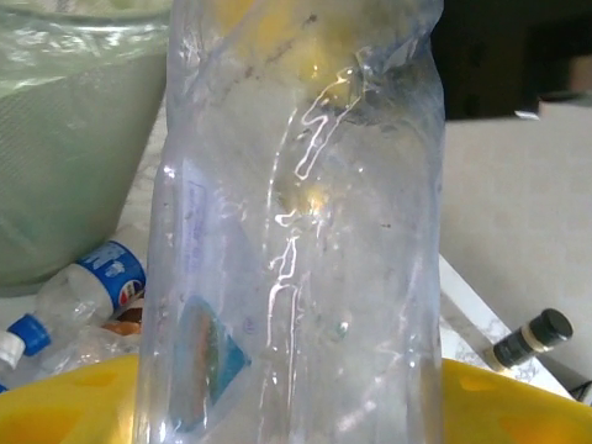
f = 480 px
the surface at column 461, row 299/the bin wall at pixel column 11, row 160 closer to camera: the bin wall at pixel column 11, row 160
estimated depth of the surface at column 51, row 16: 22.7cm
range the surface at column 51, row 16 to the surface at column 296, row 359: 23.1cm
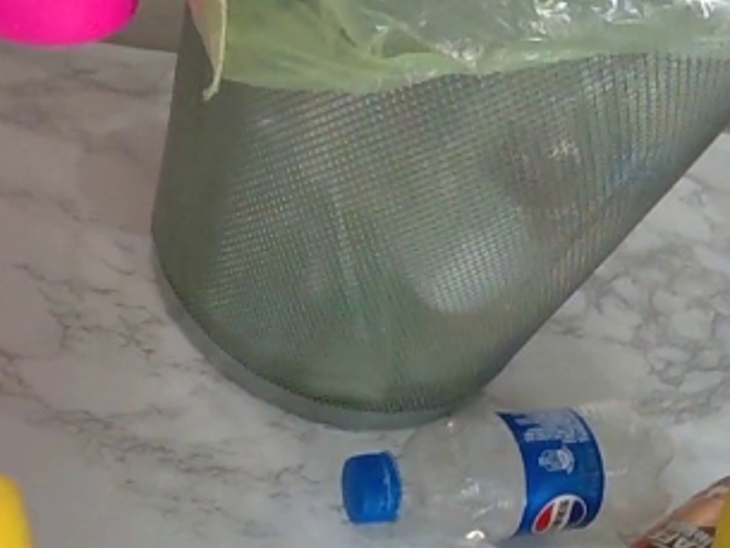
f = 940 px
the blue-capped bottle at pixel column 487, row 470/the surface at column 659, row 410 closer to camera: the blue-capped bottle at pixel column 487, row 470
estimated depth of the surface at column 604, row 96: 29.4cm
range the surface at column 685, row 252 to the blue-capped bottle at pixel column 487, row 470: 29.9cm
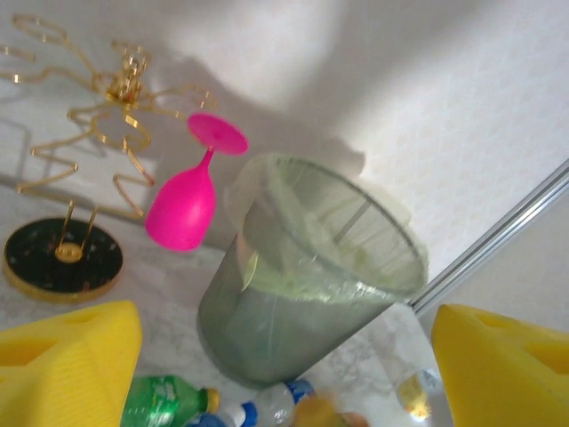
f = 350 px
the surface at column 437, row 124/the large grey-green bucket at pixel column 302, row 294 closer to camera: the large grey-green bucket at pixel column 302, row 294
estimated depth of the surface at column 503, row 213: 83.8cm
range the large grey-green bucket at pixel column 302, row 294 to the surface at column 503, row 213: 68.7cm
